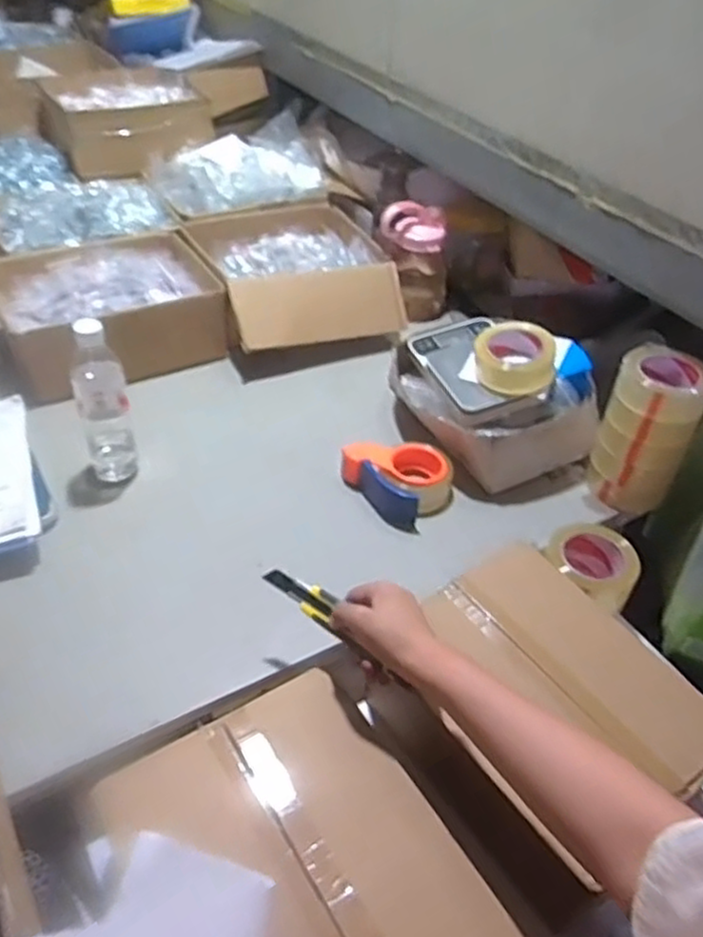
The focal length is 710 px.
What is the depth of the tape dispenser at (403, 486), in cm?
99.5
